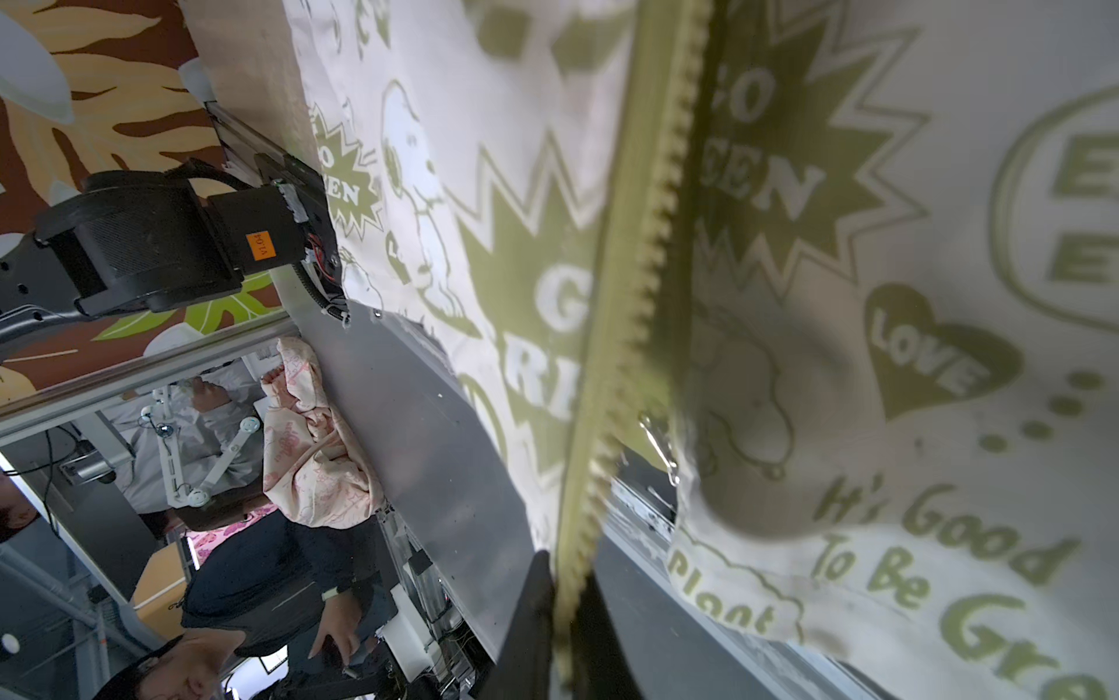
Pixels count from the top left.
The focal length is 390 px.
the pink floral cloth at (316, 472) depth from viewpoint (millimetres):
559
